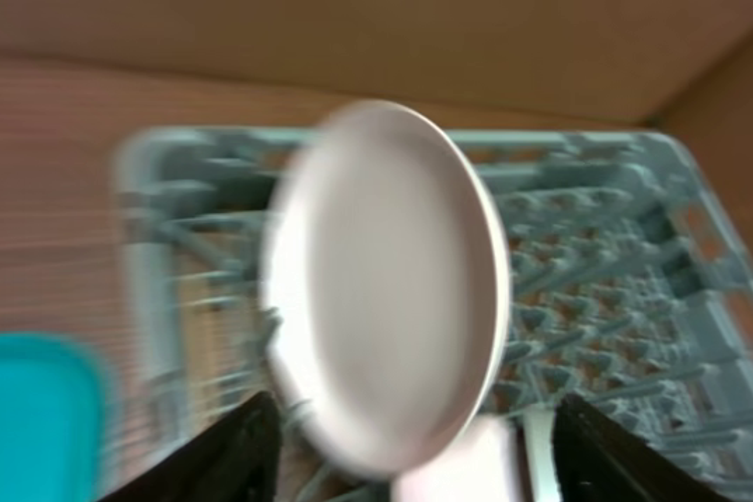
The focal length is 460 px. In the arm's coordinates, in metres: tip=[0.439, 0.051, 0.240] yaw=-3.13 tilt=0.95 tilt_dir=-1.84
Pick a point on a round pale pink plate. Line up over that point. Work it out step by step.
Round pale pink plate: pixel (384, 282)
Spot straight below the gripper: (281, 459)
Gap right in the image ≈ 0.030 m
Gap up in the image ≈ 0.085 m
Image right, in the arm's axes = (cos(yaw), sin(yaw)) = (cos(-3.13), sin(-3.13)) = (-1.000, -0.012)
Image up, in the arm's axes = (-sin(yaw), cos(yaw)) = (0.012, -1.000)
Move = gap right * image right + gap up * image up = 0.030 * (-1.000, -0.012) + 0.085 * (0.012, -1.000) = (-0.029, -0.085) m
New position = tip + move = (0.439, 0.051) + (-0.029, -0.085) = (0.410, -0.034) m
Distance to move = sqrt((-0.029)^2 + (-0.085)^2) = 0.090 m
Lined up before the move (within 0.02 m)? 0.090 >= 0.02, so no
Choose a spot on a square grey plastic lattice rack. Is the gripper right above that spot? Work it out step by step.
Square grey plastic lattice rack: pixel (630, 253)
Spot straight below the gripper: (281, 459)
Gap right in the image ≈ 0.316 m
Gap up in the image ≈ 0.198 m
Image right, in the arm's axes = (cos(yaw), sin(yaw)) = (cos(-3.13), sin(-3.13)) = (-1.000, -0.012)
Image up, in the arm's axes = (-sin(yaw), cos(yaw)) = (0.012, -1.000)
Move = gap right * image right + gap up * image up = 0.316 * (-1.000, -0.012) + 0.198 * (0.012, -1.000) = (-0.314, -0.202) m
New position = tip + move = (0.439, 0.051) + (-0.314, -0.202) = (0.125, -0.151) m
Distance to move = sqrt((-0.314)^2 + (-0.202)^2) = 0.373 m
Lined up (within 0.02 m)? 0.373 >= 0.02, so no
